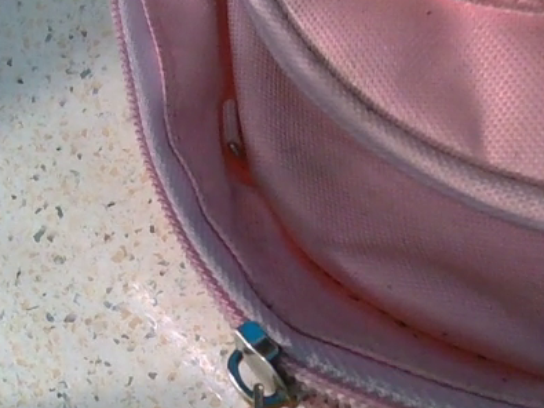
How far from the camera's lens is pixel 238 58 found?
111 millimetres

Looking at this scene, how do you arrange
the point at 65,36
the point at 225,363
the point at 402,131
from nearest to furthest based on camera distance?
the point at 402,131 → the point at 225,363 → the point at 65,36

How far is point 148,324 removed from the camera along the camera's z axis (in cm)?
15.8

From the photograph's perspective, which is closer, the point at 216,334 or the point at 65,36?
the point at 216,334

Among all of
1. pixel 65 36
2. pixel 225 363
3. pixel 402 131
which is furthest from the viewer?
pixel 65 36

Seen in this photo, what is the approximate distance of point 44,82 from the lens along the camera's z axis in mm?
180

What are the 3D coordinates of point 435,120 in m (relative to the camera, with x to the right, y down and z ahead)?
(0.028, -0.014, 0.095)

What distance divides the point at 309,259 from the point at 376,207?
0.016 m

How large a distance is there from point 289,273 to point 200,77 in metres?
0.042

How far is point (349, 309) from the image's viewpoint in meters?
0.097

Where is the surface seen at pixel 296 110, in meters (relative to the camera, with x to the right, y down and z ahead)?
(0.005, -0.017, 0.105)

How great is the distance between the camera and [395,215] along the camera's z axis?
101mm

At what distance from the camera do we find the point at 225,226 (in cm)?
9.5

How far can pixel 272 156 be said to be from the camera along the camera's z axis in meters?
0.108

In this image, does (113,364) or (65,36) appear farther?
(65,36)

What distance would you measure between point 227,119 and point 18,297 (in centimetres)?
10.6

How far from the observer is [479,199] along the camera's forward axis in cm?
9.4

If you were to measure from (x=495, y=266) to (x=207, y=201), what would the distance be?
0.173 feet

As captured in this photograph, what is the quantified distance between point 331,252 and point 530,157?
38 millimetres

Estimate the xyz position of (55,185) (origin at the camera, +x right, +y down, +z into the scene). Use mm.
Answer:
(-70, -6, 173)

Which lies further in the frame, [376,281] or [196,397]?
[196,397]

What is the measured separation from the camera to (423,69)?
96 mm

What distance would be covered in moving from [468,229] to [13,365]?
14.7cm
